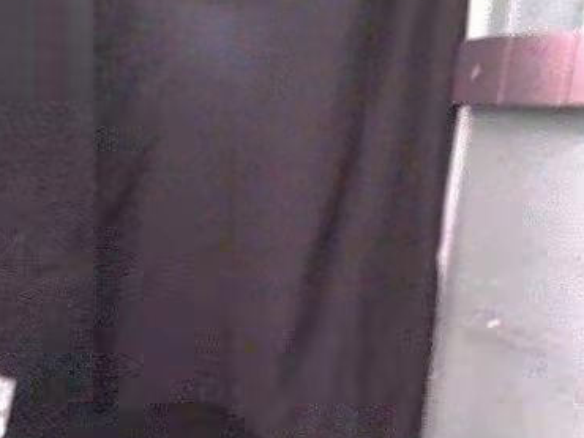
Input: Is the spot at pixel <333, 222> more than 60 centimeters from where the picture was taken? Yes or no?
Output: yes
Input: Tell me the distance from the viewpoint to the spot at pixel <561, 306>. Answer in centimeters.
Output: Close to 78.1 centimeters.
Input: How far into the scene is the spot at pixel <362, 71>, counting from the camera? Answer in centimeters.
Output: 88.0 centimeters or so.
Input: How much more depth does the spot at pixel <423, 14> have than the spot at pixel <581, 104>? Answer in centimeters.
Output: By about 14.4 centimeters.
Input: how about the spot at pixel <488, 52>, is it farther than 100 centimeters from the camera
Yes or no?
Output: no
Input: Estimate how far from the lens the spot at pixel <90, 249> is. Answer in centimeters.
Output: 80.1 centimeters from the camera.
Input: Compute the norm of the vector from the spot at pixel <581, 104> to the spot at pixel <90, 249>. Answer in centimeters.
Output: Somewhere around 62.5 centimeters.
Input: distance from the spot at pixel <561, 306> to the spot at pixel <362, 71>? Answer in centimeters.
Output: Looks like 41.1 centimeters.
